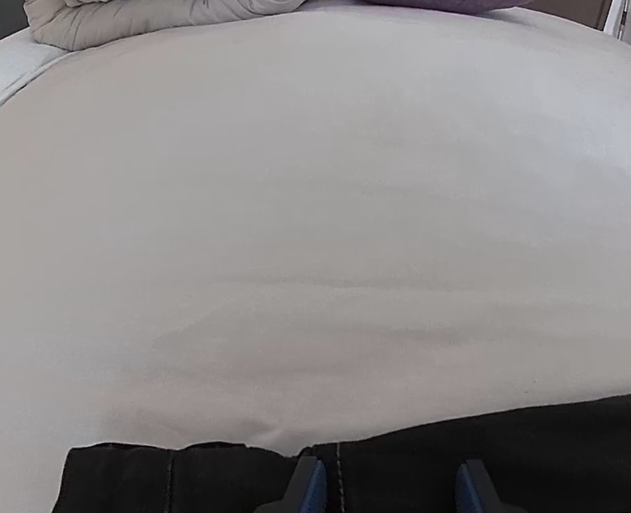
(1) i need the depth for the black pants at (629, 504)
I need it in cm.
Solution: Depth: 8.9 cm.
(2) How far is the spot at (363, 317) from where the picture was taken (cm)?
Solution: 16.7 cm.
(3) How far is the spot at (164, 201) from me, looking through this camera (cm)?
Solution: Roughly 24.3 cm from the viewpoint.
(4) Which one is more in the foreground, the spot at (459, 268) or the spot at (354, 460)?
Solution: The spot at (354, 460), I think.
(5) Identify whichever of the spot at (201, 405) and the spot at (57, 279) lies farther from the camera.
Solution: the spot at (57, 279)
